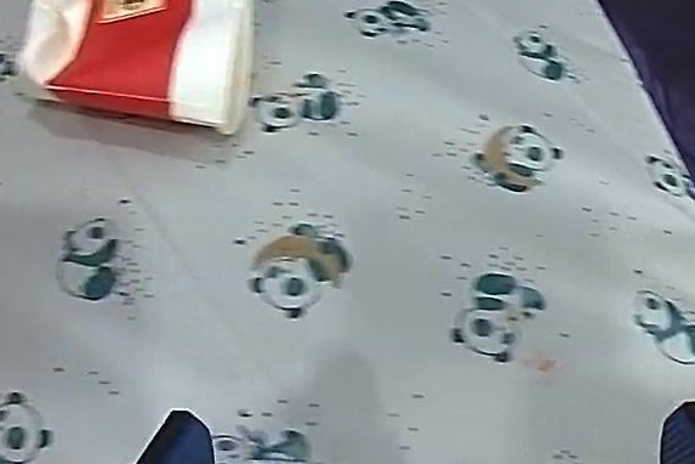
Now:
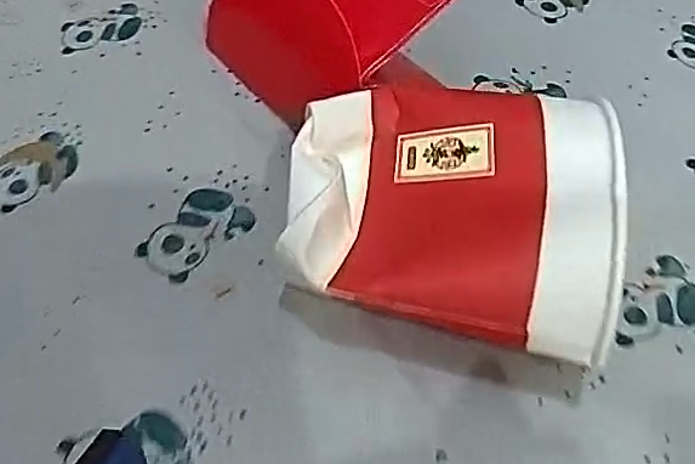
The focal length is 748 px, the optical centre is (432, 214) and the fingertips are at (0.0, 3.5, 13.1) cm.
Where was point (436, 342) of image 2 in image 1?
[129, 131]
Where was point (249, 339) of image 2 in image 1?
[4, 137]
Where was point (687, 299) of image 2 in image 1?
[327, 102]
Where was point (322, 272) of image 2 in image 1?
[43, 76]
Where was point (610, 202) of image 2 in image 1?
[236, 17]
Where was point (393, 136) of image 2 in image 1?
out of view
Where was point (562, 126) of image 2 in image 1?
out of view
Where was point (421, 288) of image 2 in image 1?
[106, 83]
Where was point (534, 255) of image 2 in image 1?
[176, 52]
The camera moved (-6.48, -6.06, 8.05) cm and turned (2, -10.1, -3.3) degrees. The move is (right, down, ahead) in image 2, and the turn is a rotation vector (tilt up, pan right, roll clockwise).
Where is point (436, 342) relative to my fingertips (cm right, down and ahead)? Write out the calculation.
In image 1: (129, 131)
Lens distortion: significant, but it mostly cancels in the depth
Without the rotation = (129, 131) rotated by (-2, 10.1, 3.3) degrees = (279, 148)
Disparity in y = 148 - 342 = -194 px
Pixels from centre = 148 - 214 = -66 px
Depth = (focal length × move down - pixels from centre × move ahead) / disparity = (748 × (-6.06) - (-66) × 8.05) / (-194) = (-4532.88 - (-531.3)) / (-194) = -4001.58 / (-194) = 20.6 cm
Right of the camera = (x - centre x) × depth / focal length = (436 - 432) × 20.6 / 748 = 0.1 cm
Down from the camera = (y - centre y) × depth / focal length = (342 - 214) × 20.6 / 748 = 3.5 cm
From the fingertips = (right, down, depth) - fingertips = (0.1, 3.5, 20.6) - (0.0, 3.5, 13.1) = (0.1, 0.0, 7.5) cm
Between the fingers? no
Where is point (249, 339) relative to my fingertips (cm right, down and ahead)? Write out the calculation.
In image 1: (4, 137)
Lens distortion: too large to triangulate
Depth by eye ≈ 19.6 cm
Right of the camera ≈ -5.0 cm
Down from the camera ≈ 3.4 cm
From the fingertips = (right, down, depth) - fingertips = (-5.0, 3.4, 19.6) - (0.0, 3.5, 13.1) = (-5.0, -0.1, 6.5) cm
Between the fingers? no
